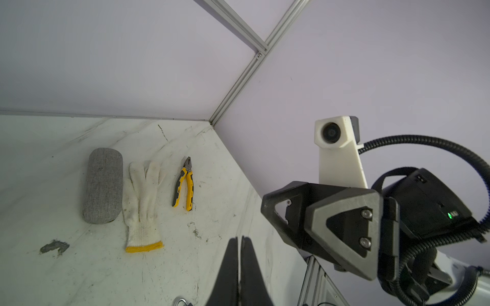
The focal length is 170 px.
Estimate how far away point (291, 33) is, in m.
0.658
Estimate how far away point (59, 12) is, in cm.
29.8
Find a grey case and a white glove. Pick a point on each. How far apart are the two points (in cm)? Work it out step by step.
Grey case: pixel (102, 204), depth ≈ 31.9 cm
White glove: pixel (142, 186), depth ≈ 40.4 cm
Difference across the image ≈ 2.8 cm
Depth difference = 40.4 - 31.9 = 8.5 cm
Total distance = √(difference across the image² + depth difference²) = √(2.8² + 8.5²) = 8.9 cm
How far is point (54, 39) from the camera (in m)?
0.319
